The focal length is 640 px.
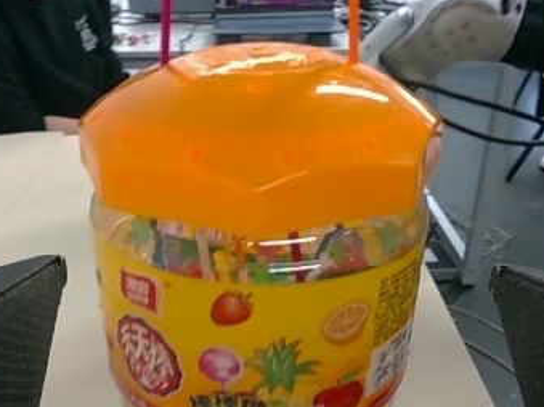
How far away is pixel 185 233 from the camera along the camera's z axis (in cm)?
19.9

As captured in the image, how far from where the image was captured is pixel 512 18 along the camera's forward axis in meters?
0.461

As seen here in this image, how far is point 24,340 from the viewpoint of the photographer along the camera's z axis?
3.22 inches

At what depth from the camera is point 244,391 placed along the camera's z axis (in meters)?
0.219

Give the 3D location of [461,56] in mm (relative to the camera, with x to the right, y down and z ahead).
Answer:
(139, -108, 482)

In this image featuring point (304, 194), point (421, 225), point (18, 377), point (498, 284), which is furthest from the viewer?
point (421, 225)

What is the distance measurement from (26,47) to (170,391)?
1.044 m

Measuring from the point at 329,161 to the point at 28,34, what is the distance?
107.8cm

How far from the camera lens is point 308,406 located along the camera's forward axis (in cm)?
22.5

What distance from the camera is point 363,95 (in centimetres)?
21.5

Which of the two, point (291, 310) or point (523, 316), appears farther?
point (291, 310)

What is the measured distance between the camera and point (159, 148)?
0.198 meters

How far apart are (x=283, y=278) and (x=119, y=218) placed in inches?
2.39

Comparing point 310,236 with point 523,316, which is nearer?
point 523,316

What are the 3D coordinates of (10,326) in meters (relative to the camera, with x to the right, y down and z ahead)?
(-0.033, 0.015, 0.076)

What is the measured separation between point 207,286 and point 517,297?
0.119m

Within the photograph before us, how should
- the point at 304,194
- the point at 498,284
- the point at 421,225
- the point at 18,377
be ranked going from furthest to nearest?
the point at 421,225 > the point at 304,194 > the point at 498,284 > the point at 18,377

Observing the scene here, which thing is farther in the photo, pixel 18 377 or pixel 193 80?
pixel 193 80

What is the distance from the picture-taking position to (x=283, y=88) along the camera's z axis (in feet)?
0.684

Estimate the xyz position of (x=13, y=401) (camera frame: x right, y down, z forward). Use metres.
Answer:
(-0.033, 0.025, 0.077)

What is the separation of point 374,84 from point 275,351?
0.099 m

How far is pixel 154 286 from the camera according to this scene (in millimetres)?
211
